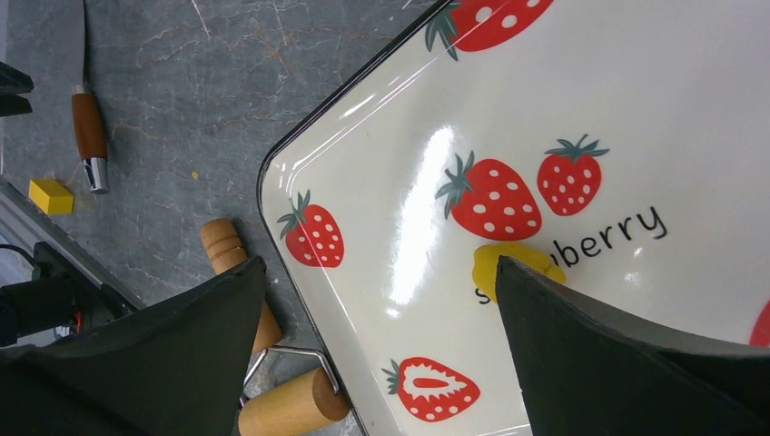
[request] I'm about to grab the yellow block @ (52, 197). How wide is it? (Unit: millimeters) Roughly is fine. Answer in a sentence.
[reply] The width across the yellow block @ (52, 197) works out to 54 millimetres.
[request] For the wooden roller @ (225, 252) and the wooden handle @ (86, 118), whose distance to the camera is larger? Answer in a sentence.
[reply] Between the wooden roller @ (225, 252) and the wooden handle @ (86, 118), the one lying at greater depth is the wooden handle.
